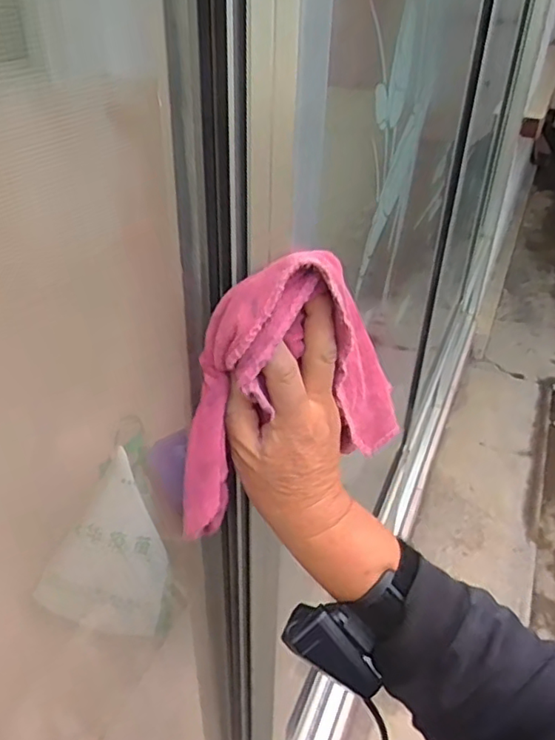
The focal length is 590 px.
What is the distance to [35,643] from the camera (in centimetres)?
183.2

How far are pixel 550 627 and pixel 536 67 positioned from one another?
207.7 centimetres

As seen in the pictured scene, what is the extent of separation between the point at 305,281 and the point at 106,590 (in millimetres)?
1416

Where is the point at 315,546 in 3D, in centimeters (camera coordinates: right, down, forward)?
(2.5, 11.5, 38.7)

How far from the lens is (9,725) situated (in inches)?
68.21

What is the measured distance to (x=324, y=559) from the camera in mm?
388

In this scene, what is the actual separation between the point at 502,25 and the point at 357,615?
5.190 feet

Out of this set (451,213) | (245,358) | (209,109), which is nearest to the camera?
(209,109)

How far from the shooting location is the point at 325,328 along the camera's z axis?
356 mm

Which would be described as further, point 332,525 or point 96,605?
point 96,605

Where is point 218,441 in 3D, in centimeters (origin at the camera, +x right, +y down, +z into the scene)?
(-3.7, 4.4, 36.8)

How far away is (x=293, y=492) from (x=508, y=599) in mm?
2027

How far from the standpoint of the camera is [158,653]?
148.0 centimetres

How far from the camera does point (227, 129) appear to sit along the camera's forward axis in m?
0.310

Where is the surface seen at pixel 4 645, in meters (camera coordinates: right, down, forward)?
(-0.832, 0.841, 1.806)

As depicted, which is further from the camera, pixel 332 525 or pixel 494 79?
pixel 494 79

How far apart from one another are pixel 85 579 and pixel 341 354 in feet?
4.639

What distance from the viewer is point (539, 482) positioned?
8.839 ft

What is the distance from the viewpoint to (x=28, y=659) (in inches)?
71.30

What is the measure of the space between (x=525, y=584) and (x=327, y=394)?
2.091 meters

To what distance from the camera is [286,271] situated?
31.2cm

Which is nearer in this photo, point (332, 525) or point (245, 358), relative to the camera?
point (245, 358)

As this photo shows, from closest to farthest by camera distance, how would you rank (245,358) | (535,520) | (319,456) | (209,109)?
(209,109) → (245,358) → (319,456) → (535,520)
